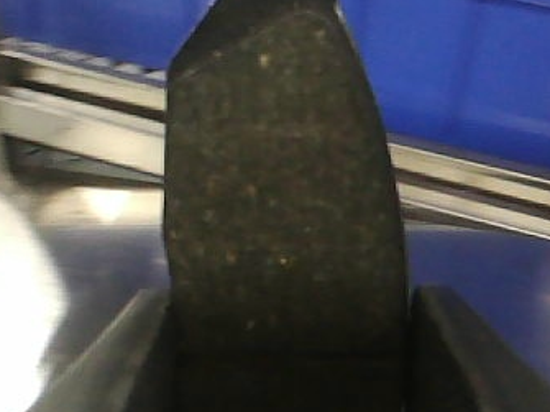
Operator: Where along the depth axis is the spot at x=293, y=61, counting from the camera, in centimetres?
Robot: 10.9 cm
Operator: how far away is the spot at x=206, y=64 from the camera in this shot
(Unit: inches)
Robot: 4.4 in
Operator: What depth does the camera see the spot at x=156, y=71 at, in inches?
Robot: 35.0 in
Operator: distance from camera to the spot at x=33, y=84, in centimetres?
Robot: 83.7 cm
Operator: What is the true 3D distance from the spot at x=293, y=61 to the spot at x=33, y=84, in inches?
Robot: 30.6 in
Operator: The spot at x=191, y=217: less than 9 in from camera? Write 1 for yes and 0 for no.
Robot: 1
